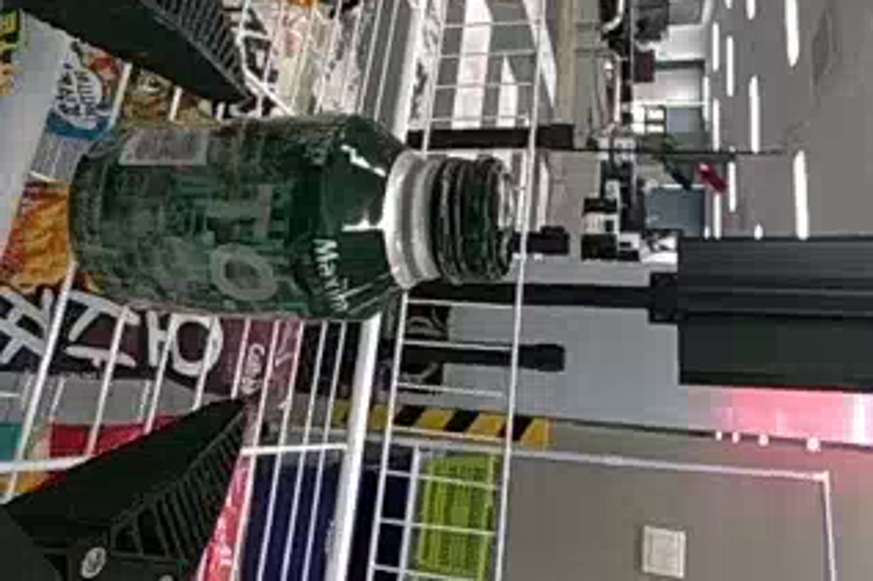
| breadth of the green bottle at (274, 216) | 5.7 cm. |
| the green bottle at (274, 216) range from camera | 16.4 cm. |
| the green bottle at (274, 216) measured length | 13.2 cm. |
